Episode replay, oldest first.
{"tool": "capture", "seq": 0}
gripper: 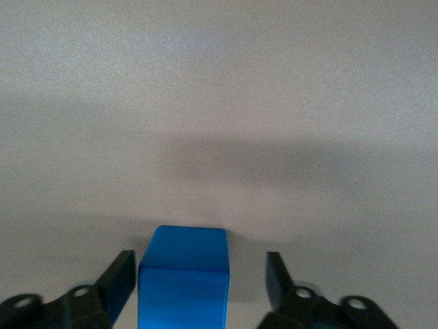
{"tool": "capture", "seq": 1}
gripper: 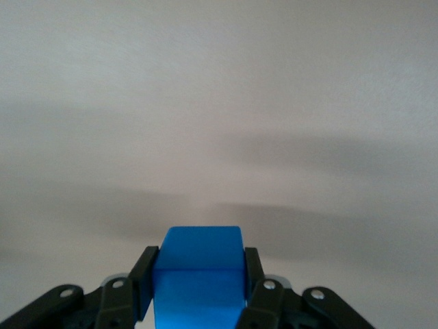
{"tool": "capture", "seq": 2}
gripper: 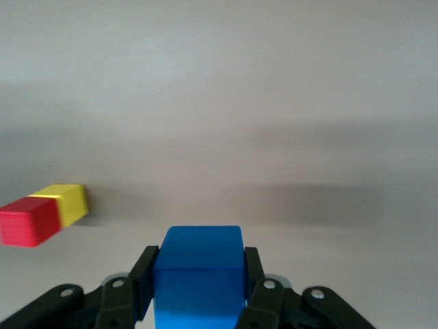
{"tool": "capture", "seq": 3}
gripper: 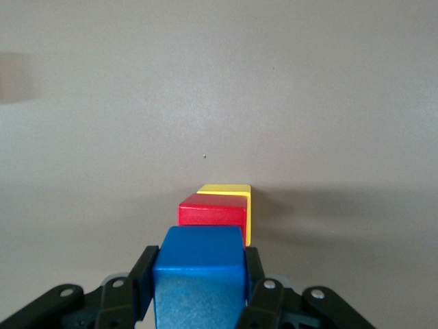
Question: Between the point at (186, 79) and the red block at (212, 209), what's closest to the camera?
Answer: red block at (212, 209)

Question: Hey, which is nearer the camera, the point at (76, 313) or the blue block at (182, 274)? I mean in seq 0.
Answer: point at (76, 313)

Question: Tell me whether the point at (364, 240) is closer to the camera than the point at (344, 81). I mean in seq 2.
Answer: no

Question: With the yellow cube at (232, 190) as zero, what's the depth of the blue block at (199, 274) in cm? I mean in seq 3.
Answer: -12.0

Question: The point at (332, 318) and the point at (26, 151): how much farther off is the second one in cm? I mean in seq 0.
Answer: 6.9

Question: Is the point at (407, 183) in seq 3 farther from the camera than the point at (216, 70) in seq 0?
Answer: yes

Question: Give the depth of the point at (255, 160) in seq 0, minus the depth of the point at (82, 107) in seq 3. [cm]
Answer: -11.6

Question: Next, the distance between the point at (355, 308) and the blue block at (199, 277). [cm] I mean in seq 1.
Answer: 25.4

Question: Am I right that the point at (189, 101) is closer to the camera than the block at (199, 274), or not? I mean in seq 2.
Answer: no

